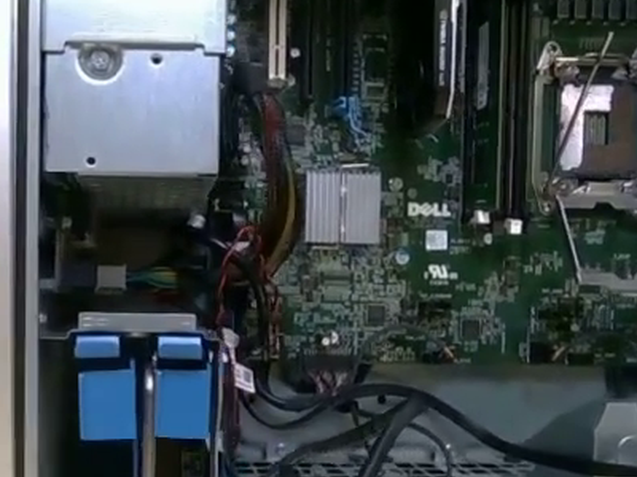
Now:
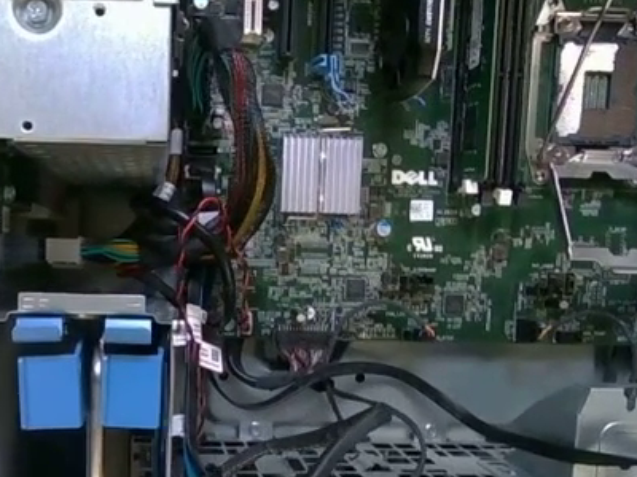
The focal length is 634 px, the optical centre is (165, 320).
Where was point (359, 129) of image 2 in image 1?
[376, 165]
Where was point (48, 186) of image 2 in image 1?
[95, 219]
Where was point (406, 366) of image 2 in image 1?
[426, 388]
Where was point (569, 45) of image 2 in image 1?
[568, 87]
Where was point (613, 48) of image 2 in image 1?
[609, 89]
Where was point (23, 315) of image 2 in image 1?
[82, 333]
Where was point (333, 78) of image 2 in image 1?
[352, 118]
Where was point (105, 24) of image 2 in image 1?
[161, 71]
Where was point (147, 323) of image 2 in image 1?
[197, 340]
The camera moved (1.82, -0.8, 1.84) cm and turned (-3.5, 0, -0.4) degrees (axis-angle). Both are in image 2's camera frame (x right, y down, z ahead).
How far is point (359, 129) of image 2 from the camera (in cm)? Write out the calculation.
In image 1: (376, 165)
Lens distortion: small
Without the rotation = (376, 165) rotated by (3.5, 0, 0.4) degrees = (381, 125)
Shift in x = 381 - 359 = 22 px
Pixels from centre = 381 - 165 = 216 px
Depth = (focal length · move right - pixels from centre · move ahead) / shift = (634 · 1.82 - 216 · 1.84) / 22 = (1153.88 - 397.44) / 22 = 756.44 / 22 = 34.4 cm
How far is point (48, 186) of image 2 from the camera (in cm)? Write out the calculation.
In image 1: (95, 219)
Lens distortion: small
Without the rotation = (95, 219) rotated by (3.5, 0, 0.4) degrees = (95, 178)
Shift in x = 95 - 48 = 47 px
Pixels from centre = 95 - 165 = -70 px
Depth = (focal length · move right - pixels from centre · move ahead) / shift = (634 · 1.82 - (-70) · 1.84) / 47 = (1153.88 - (-128.8)) / 47 = 1282.68 / 47 = 27.3 cm
